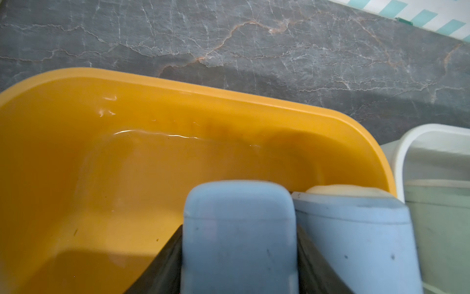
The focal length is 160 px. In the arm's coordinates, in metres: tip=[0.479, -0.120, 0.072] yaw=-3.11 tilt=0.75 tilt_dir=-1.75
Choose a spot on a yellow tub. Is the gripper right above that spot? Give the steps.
Yellow tub: pixel (76, 158)
Where the gripper would land: (237, 235)
Error right in the image: about -0.121 m
Error up in the image: about 0.047 m
Image right, in the arm's axes = (cos(yaw), sin(yaw)) = (cos(-3.11), sin(-3.11)) = (-1.000, -0.032)
Image up, in the arm's axes = (-sin(yaw), cos(yaw)) = (0.032, -1.000)
Move = error right * image right + error up * image up = -0.121 * (-1.000, -0.032) + 0.047 * (0.032, -1.000) = (0.123, -0.043) m
Target = tip + move = (0.479, -0.120) + (0.123, -0.043) = (0.602, -0.163) m
Distance to move = sqrt(0.123^2 + (-0.043)^2) = 0.130 m
Lined up (within 0.02 m)? 0.130 >= 0.02, so no
